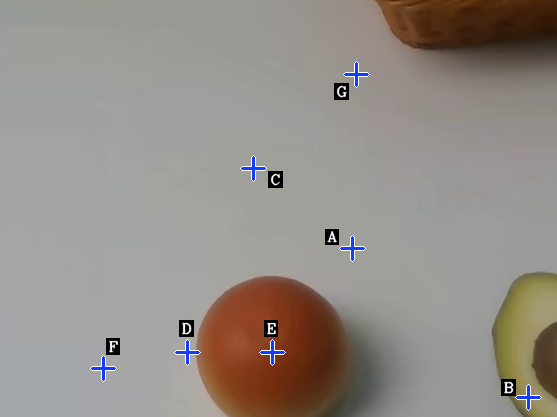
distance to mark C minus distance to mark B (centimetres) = 12
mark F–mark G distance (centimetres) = 26
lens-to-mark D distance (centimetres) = 38
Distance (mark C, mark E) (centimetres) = 17
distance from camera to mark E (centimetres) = 32
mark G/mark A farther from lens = mark G
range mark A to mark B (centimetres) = 12
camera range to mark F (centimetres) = 38
